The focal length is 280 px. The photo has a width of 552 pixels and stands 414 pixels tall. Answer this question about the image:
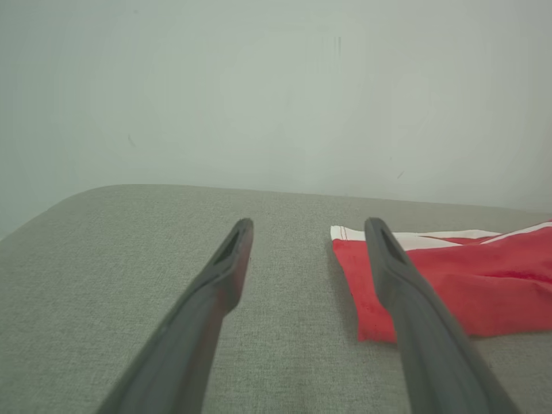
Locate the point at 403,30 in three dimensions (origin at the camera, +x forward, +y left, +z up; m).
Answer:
(0.500, -0.239, 0.331)

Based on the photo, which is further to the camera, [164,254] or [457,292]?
[164,254]

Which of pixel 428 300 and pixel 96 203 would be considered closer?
pixel 428 300

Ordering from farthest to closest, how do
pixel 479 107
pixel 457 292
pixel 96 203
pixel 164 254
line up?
1. pixel 479 107
2. pixel 96 203
3. pixel 164 254
4. pixel 457 292

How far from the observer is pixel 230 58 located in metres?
0.539

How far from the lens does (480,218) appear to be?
0.411m

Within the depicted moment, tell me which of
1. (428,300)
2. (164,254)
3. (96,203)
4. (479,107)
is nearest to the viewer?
(428,300)

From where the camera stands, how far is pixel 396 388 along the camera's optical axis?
0.588 ft

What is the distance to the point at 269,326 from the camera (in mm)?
223

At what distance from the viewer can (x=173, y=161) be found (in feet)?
2.061

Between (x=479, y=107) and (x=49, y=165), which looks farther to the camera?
(x=49, y=165)

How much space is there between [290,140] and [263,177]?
4.04 inches

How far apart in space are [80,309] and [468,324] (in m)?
0.320

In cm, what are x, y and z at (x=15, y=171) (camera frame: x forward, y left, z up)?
(65.7, 58.0, 7.9)

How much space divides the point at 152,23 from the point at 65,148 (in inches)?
12.76

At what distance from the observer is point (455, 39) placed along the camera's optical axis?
49.7cm

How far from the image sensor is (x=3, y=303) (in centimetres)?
24.9

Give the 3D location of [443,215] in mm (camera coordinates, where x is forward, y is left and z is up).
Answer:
(410, -264, -13)

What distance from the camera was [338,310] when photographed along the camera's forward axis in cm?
23.5

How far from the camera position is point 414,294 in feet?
0.225

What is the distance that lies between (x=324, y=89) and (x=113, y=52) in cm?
40.2

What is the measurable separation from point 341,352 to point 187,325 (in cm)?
17.4

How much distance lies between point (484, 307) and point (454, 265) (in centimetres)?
5.8
